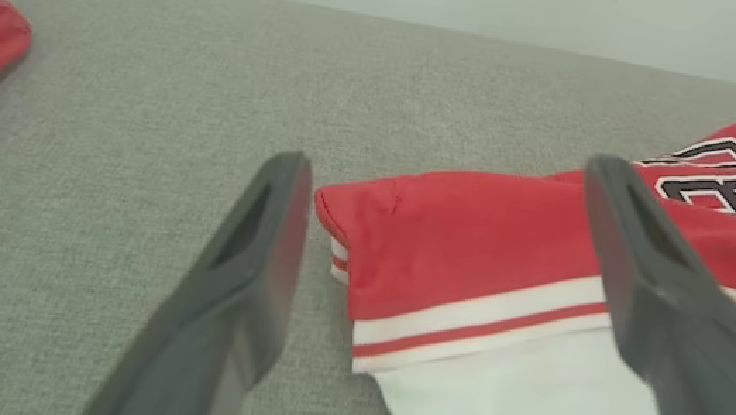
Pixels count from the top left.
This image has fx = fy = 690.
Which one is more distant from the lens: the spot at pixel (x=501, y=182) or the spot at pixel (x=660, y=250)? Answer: The spot at pixel (x=501, y=182)
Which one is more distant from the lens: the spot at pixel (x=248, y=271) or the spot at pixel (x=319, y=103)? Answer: The spot at pixel (x=319, y=103)
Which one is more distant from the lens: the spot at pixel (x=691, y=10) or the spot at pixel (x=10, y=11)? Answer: The spot at pixel (x=691, y=10)
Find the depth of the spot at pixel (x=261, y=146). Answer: About 309 millimeters
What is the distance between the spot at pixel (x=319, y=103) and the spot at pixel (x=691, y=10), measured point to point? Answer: About 486 millimeters
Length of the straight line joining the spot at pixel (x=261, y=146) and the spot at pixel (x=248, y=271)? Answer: About 228 millimeters
